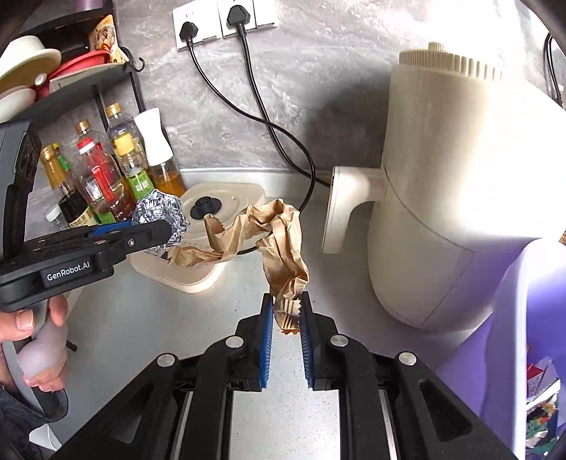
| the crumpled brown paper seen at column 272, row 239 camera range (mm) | 117 |
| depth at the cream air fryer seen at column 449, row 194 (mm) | 112 |
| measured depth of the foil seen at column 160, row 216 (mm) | 152 |
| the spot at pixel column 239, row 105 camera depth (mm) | 325 |
